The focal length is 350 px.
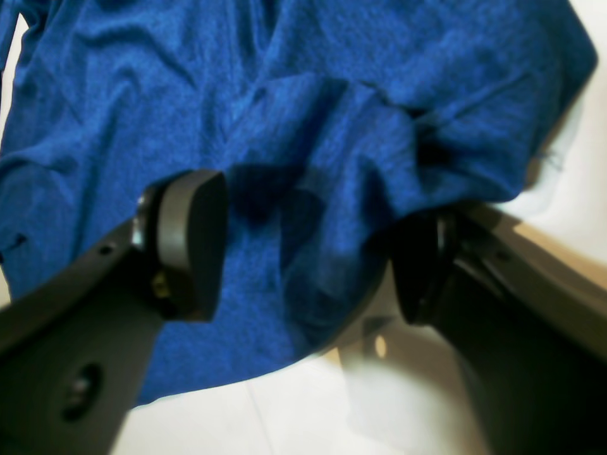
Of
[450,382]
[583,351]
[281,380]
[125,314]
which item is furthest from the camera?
[281,380]

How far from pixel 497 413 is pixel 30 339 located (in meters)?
0.09

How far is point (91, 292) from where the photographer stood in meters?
0.07

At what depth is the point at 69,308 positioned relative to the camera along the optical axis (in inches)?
2.41

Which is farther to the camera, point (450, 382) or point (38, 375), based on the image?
point (450, 382)

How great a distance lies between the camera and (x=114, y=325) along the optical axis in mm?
72

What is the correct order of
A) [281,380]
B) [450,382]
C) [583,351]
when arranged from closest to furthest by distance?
[583,351] < [450,382] < [281,380]

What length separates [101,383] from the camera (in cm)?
6.8

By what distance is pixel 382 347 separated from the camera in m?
0.12

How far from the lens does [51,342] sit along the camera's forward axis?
5.7 centimetres

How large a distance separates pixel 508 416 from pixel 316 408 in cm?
8.7

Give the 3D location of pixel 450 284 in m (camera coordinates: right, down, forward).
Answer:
(0.033, 0.013, 0.078)

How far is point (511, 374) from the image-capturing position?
0.06m

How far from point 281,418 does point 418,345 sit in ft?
0.26

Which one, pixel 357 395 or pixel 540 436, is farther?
pixel 357 395

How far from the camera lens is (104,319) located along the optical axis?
69mm

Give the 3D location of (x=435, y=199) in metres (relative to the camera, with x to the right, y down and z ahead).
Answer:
(0.031, -0.007, 0.082)

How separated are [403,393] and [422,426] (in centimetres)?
1.1

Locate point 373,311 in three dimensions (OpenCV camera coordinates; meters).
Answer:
(0.023, 0.028, 0.116)

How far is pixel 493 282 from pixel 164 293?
7.4cm

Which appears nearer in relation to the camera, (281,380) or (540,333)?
(540,333)

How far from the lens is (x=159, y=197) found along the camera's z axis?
0.273 feet
